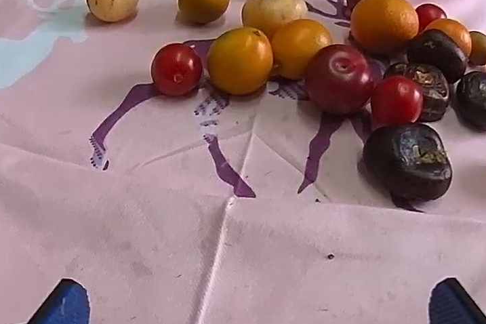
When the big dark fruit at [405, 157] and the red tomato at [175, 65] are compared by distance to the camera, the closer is the big dark fruit.
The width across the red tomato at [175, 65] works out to 3 cm.
